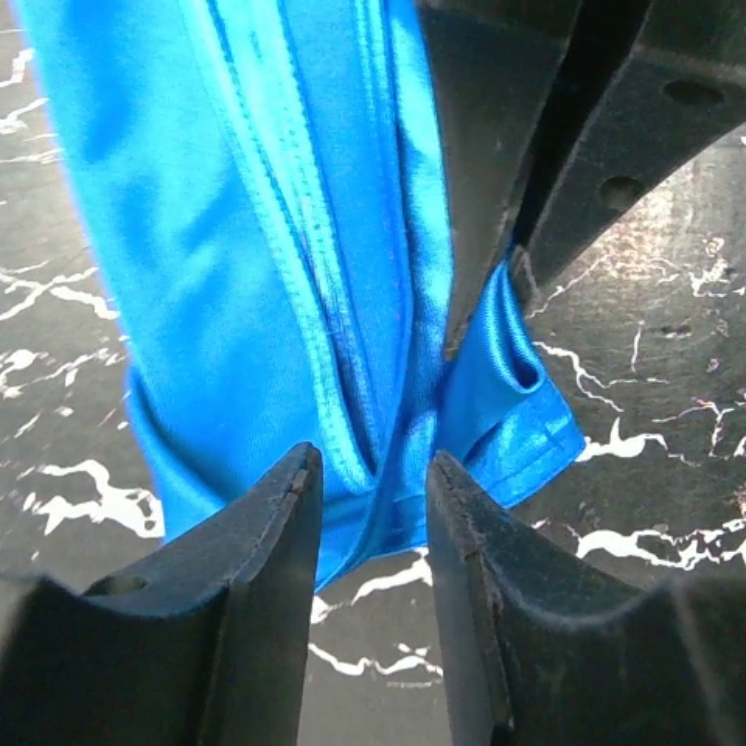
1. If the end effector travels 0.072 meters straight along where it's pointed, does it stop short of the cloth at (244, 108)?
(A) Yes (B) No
A
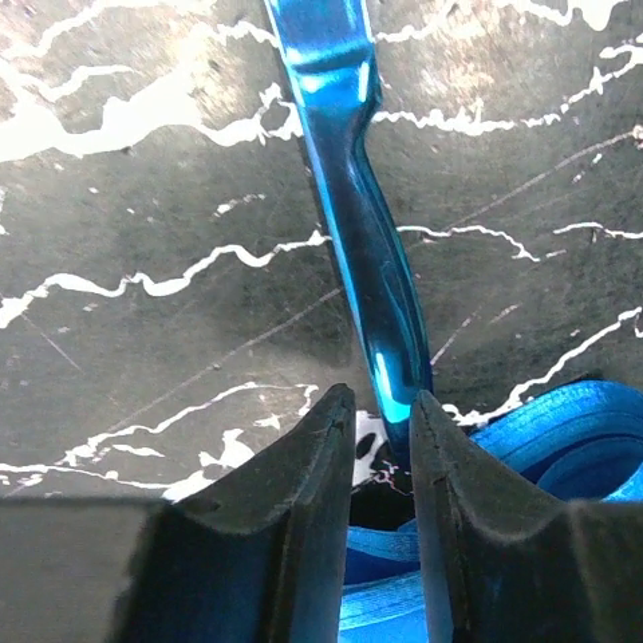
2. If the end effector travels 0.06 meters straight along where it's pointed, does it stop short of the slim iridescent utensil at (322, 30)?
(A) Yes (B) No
B
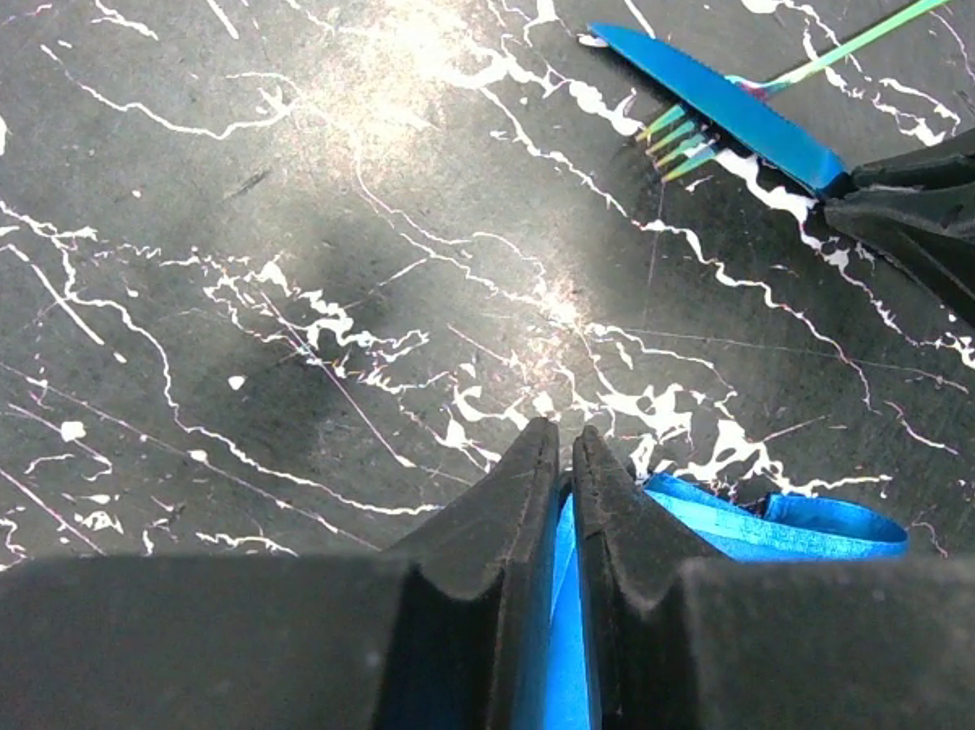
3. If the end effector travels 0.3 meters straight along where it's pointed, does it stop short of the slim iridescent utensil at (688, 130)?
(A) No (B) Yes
A
